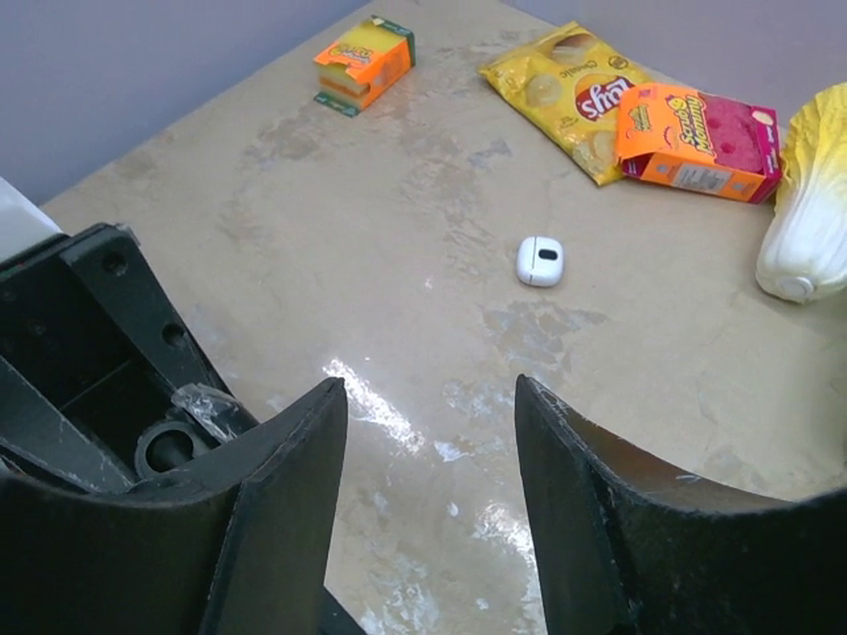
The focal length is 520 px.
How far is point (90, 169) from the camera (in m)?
0.643
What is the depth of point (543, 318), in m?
0.499
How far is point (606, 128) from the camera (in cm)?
59.1
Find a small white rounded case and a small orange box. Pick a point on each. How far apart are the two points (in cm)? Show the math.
Small white rounded case: pixel (539, 254), depth ≈ 50.8 cm
Small orange box: pixel (666, 144), depth ≈ 53.0 cm
Difference in the image plane ≈ 17.9 cm
Depth difference = 53.0 − 50.8 = 2.2 cm
Total distance = √(difference in the image plane² + depth difference²) = √(17.9² + 2.2²) = 18.0 cm
